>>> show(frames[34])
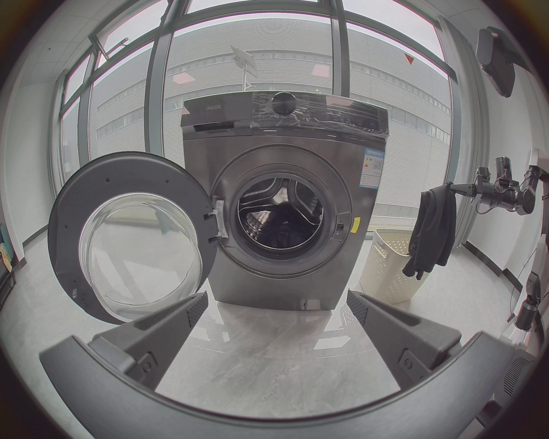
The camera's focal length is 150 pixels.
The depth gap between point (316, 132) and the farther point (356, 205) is 2.9 in.
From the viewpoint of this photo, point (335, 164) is 14.2 in away.
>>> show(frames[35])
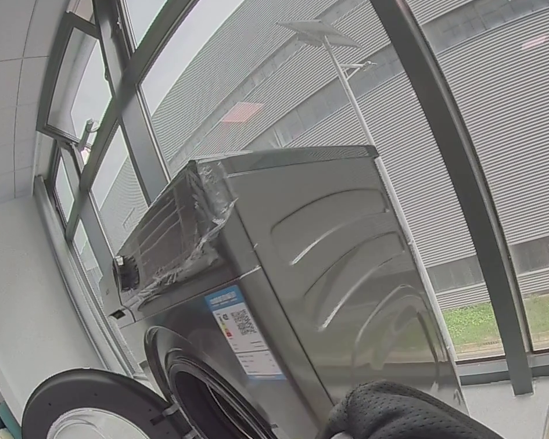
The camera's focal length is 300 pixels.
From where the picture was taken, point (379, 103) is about 35.2 in away.
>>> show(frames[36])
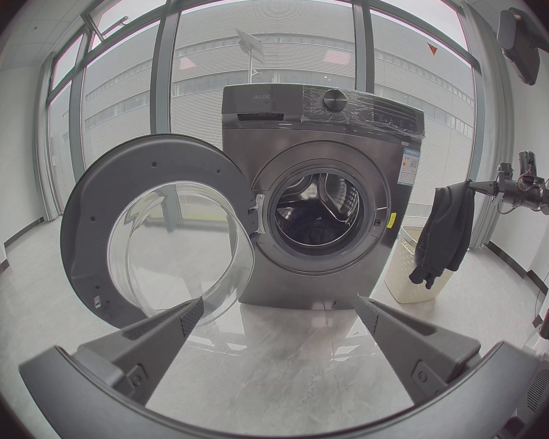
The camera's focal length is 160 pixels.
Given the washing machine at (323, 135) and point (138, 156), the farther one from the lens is the washing machine at (323, 135).
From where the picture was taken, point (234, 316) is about 24.9 in away.
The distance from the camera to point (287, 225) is 22.4 in.
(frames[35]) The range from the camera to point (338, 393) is 11.4 in.
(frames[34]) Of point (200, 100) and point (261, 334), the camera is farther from point (261, 334).
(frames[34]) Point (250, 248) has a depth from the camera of 19.8 in.
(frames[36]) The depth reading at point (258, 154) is 15.8 in.
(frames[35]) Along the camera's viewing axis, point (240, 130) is 52.4 in out.
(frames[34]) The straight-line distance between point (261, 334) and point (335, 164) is 26.6 in.
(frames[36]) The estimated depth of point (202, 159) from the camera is 10.5 in.
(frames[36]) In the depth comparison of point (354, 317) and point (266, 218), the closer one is point (266, 218).
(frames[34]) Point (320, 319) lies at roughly 22.8 in from the camera.
